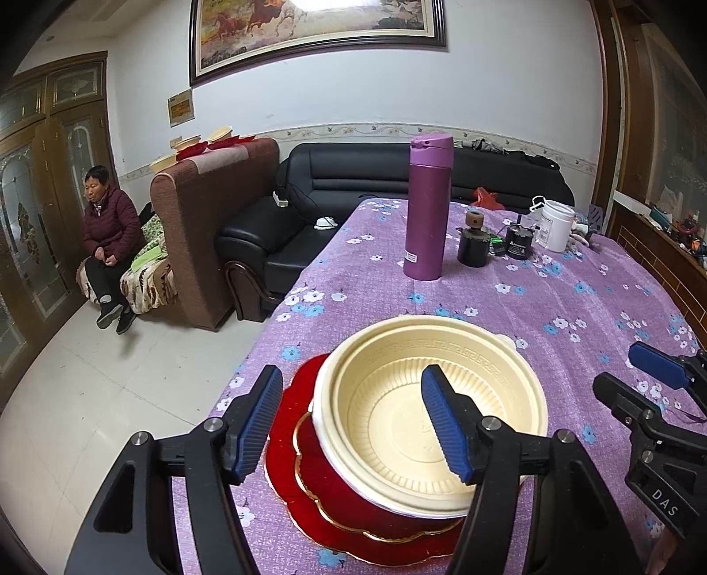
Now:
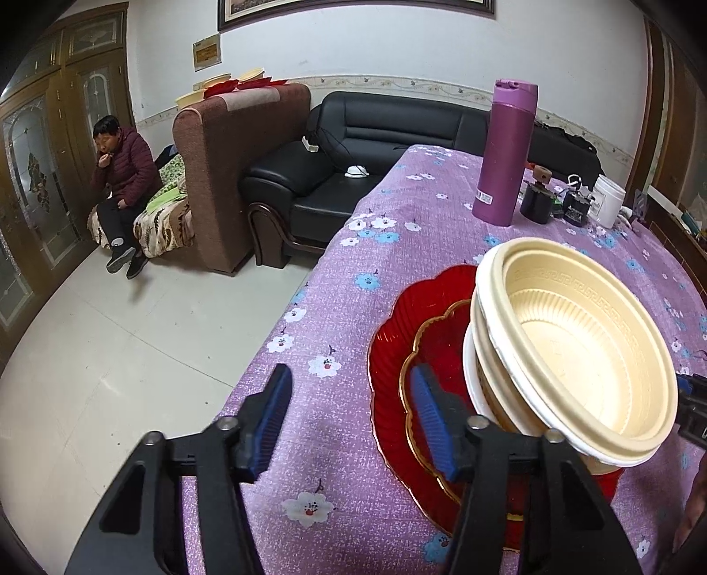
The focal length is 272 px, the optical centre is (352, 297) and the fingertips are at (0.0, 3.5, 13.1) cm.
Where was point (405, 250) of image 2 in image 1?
[327, 321]
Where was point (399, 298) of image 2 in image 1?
[298, 372]
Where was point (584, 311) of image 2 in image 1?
[465, 368]
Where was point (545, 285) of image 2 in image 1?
[419, 353]
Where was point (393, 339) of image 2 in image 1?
[293, 406]
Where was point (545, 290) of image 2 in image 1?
[420, 357]
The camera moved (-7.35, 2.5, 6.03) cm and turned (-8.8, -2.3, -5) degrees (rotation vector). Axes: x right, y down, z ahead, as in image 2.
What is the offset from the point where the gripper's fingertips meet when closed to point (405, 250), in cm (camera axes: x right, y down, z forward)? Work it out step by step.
In image 1: (327, 321)
Lens distortion: small
Without the rotation = (327, 321) rotated by (8.8, 2.3, 5) degrees = (338, 277)
Disparity in x = 338 − 405 = -67 px
Pixels from centre = 338 − 352 = -14 px
Depth = (focal length × move right − pixels from centre × move ahead) ÷ disparity = (272 × (-7.35) − (-14) × 6.03) ÷ (-67) = (-1999.2 − (-84.42)) ÷ (-67) = -1914.78 ÷ (-67) = 28.6 cm
Right of the camera ≈ 5.7 cm
Down from the camera ≈ -5.1 cm
From the fingertips = (right, down, depth) − fingertips = (5.7, -5.1, 28.6) − (0.0, 3.5, 13.1) = (5.7, -8.6, 15.5) cm
Between the fingers? no
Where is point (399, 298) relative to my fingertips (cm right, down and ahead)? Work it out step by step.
In image 1: (298, 372)
Lens distortion: small
Without the rotation = (298, 372) rotated by (8.8, 2.3, 5) degrees = (306, 324)
Disparity in x = 306 − 399 = -93 px
Pixels from centre = 306 − 352 = -46 px
Depth = (focal length × move right − pixels from centre × move ahead) ÷ disparity = (272 × (-7.35) − (-46) × 6.03) ÷ (-93) = (-1999.2 − (-277.38)) ÷ (-93) = -1721.82 ÷ (-93) = 18.5 cm
Right of the camera = (x − centre x) × depth ÷ focal length = (399 − 352) × 18.5 ÷ 272 = 3.2 cm
Down from the camera = (y − centre y) × depth ÷ focal length = (298 − 297) × 18.5 ÷ 272 = 0.1 cm
From the fingertips = (right, down, depth) − fingertips = (3.2, 0.1, 18.5) − (0.0, 3.5, 13.1) = (3.2, -3.4, 5.4) cm
Between the fingers? no
